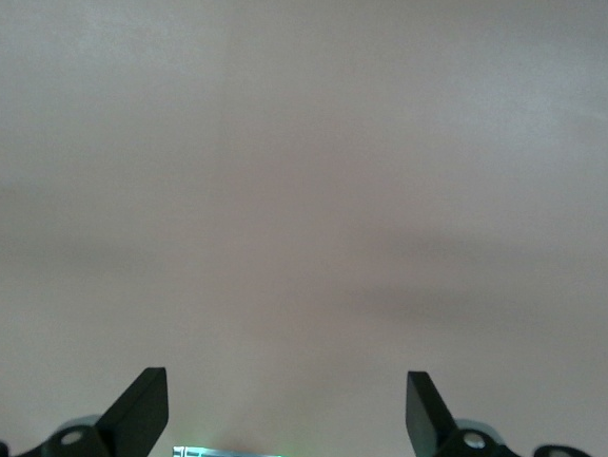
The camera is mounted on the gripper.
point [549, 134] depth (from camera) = 22.0 inches.
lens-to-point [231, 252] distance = 23.5 inches.
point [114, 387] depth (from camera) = 25.8 inches.
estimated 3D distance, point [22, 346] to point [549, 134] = 33.0 inches.
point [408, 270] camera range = 24.0 inches.
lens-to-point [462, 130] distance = 21.9 inches.
